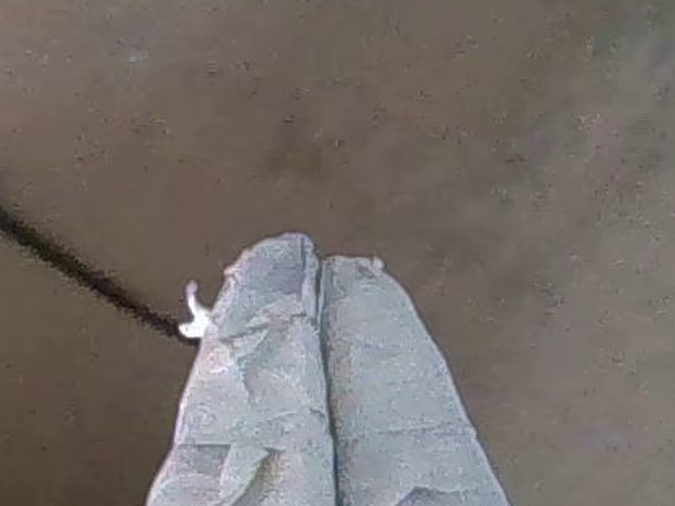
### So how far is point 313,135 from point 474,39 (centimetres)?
11.1 centimeters

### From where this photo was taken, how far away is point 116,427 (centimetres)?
66.3 centimeters

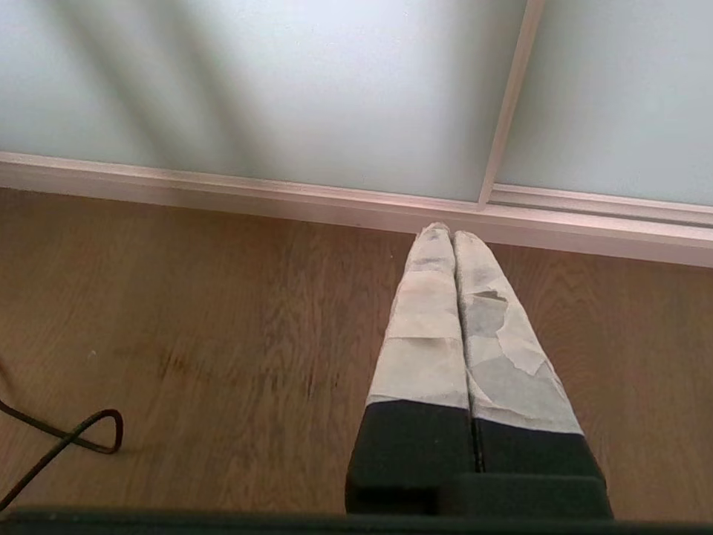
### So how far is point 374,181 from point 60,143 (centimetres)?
48.3 centimeters

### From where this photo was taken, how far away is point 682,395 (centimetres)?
63.4 centimeters

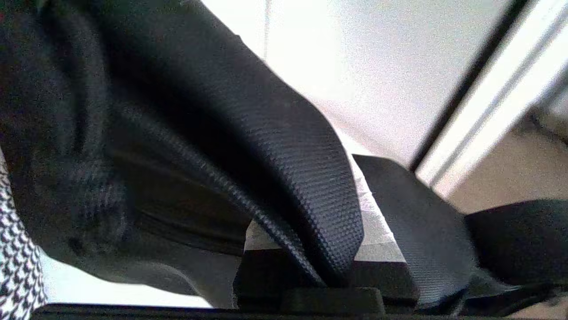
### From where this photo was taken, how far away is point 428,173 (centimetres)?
57.1 centimeters

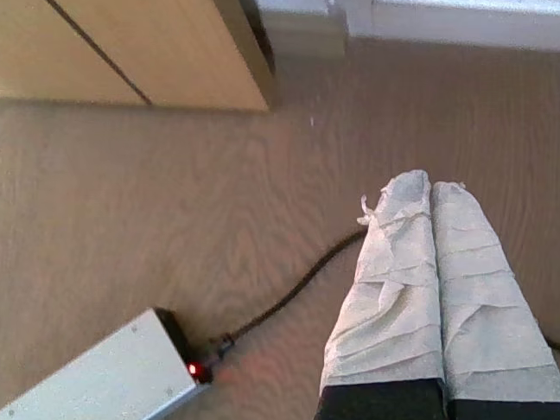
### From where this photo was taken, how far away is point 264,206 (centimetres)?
69.1 centimeters

